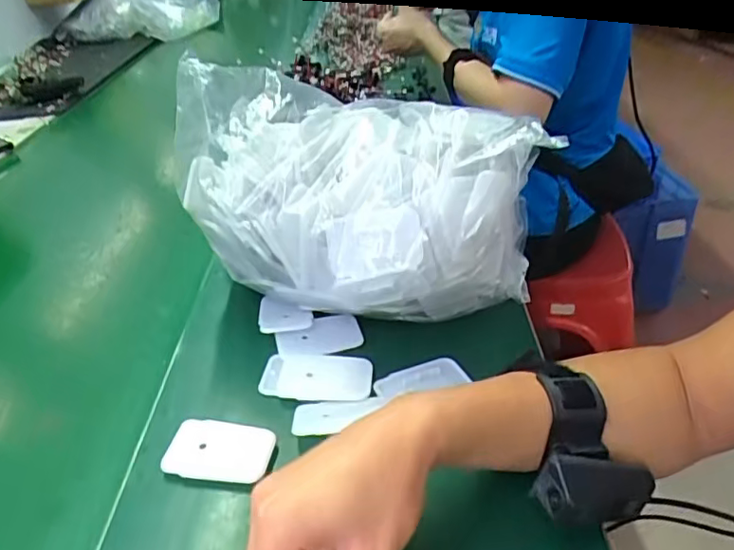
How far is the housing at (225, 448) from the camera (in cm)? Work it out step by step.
Edge pixels: (168, 445), (271, 459)
Real size ≈ 6.9 cm
Apparent size = √((271 - 168)² + (459 - 445)²) = 104 px
Focal length ≈ 580 px
Distance from the camera = focal length × real size / apparent size = 580 × 6.9 / 104 = 38.5 cm
